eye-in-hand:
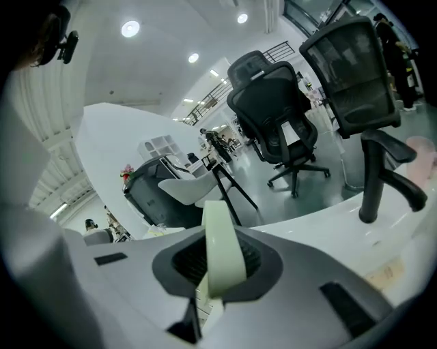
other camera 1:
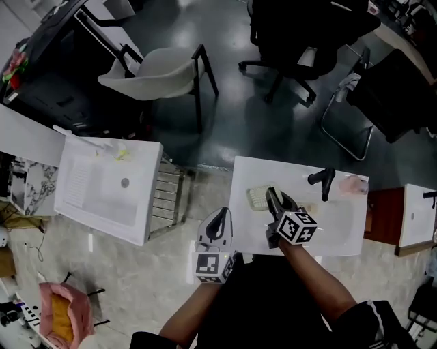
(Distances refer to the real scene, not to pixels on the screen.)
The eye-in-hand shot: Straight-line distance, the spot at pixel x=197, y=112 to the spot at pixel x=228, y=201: 6.6 meters.
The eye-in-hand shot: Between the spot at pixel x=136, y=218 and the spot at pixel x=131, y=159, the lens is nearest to the spot at pixel x=136, y=218.
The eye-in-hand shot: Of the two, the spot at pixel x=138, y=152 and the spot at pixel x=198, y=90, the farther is the spot at pixel x=198, y=90.
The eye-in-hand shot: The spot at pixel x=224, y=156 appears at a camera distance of 4.1 meters.
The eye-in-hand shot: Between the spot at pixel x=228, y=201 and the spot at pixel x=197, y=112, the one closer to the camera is the spot at pixel x=228, y=201.
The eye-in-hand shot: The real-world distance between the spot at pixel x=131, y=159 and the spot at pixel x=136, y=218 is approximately 1.5 meters.
